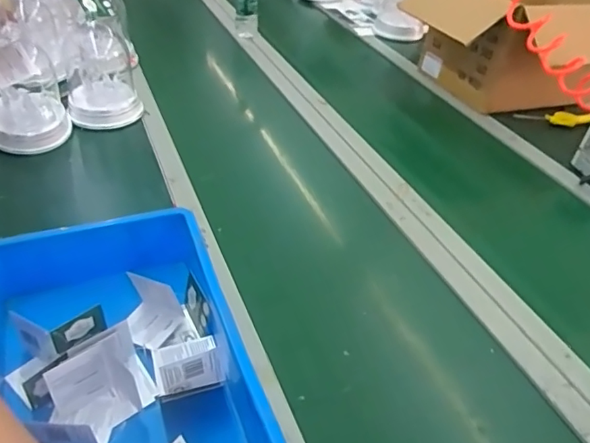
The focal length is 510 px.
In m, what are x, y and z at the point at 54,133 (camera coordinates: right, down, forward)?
(-0.447, -0.163, 0.930)

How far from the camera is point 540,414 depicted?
0.62 m

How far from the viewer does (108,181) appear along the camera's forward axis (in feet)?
3.04

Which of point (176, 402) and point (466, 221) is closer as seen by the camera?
point (176, 402)

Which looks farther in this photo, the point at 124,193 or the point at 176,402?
the point at 124,193

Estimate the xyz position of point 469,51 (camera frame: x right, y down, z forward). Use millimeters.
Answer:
(397, -386, 1192)

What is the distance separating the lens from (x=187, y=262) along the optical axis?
0.72m

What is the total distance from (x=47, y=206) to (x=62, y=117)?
0.20 m

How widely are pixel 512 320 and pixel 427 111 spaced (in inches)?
27.88

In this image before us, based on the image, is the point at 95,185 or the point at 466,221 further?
the point at 466,221

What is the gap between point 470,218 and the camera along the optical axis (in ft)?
3.70

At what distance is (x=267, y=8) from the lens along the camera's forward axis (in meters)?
2.02

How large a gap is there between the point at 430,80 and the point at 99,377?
1.11 metres

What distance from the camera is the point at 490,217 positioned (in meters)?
1.10

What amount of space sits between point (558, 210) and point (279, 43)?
52.69 inches

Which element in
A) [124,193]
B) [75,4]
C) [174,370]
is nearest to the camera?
[174,370]

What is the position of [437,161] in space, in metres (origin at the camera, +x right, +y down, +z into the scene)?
(0.333, -0.141, 1.223)

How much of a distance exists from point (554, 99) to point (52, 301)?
1131mm

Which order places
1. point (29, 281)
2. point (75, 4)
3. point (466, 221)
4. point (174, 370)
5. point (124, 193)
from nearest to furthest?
1. point (174, 370)
2. point (29, 281)
3. point (124, 193)
4. point (466, 221)
5. point (75, 4)

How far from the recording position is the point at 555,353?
681 mm

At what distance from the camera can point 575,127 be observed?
1.16m

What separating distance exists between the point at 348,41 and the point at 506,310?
4.436 feet

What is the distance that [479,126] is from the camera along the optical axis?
3.887 feet
